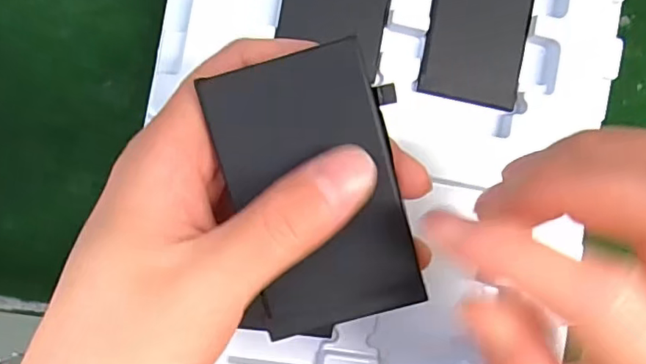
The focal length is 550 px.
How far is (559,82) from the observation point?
26.5 cm

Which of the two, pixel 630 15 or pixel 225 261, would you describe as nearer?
pixel 225 261

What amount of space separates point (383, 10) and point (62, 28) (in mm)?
153

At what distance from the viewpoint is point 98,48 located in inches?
10.42

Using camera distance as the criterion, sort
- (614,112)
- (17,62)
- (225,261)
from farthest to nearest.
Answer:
(614,112), (17,62), (225,261)

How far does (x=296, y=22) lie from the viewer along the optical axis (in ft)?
0.833

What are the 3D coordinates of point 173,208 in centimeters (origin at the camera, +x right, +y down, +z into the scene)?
(-4.1, 0.7, 14.9)

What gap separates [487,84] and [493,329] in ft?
0.531

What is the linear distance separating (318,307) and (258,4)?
148 millimetres

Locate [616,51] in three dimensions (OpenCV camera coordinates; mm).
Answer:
(145, -65, 270)

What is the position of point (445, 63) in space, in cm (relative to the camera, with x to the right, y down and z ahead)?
(5.9, -5.7, 26.2)

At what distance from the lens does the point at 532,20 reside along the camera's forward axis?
0.266 metres

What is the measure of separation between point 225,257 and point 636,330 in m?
0.095

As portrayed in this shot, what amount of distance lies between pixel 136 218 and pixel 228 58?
2.11 inches

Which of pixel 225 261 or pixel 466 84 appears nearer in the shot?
pixel 225 261

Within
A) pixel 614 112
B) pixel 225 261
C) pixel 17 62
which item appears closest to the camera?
pixel 225 261

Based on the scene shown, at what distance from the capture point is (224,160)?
15.9cm

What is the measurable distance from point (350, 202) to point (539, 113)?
0.155 m

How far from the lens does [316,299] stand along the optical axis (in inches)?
6.53

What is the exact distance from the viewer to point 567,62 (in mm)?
266

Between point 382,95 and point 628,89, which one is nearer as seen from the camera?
point 382,95

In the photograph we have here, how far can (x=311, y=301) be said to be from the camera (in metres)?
0.166

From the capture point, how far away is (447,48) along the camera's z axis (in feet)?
0.860
